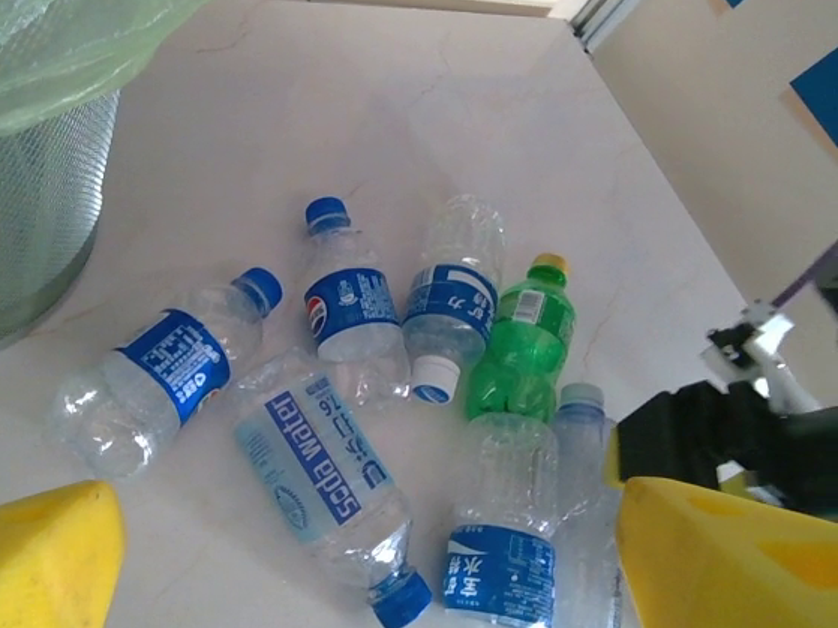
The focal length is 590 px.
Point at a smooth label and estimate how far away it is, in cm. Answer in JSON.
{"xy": [499, 573], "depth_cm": 32.5}
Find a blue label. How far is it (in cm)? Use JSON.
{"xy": [176, 351], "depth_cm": 30.9}
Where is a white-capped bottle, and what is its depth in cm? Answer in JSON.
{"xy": [453, 299], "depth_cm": 39.7}
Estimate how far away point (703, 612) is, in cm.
7.2
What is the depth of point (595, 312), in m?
0.537
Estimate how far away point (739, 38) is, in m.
0.671
